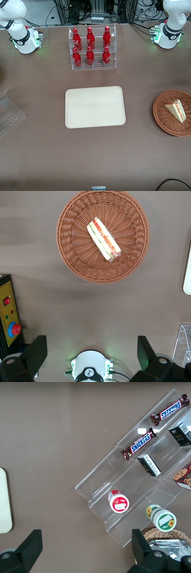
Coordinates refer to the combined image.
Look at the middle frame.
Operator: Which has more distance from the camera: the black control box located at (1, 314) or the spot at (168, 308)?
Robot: The spot at (168, 308)
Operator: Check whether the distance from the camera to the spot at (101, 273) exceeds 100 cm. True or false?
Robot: False
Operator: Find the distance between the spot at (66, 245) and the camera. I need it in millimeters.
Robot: 524 mm
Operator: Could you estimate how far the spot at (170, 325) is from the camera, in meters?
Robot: 0.655 m
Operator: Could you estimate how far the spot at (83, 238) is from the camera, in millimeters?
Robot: 530 mm
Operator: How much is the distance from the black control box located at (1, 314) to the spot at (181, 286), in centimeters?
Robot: 66.7 cm
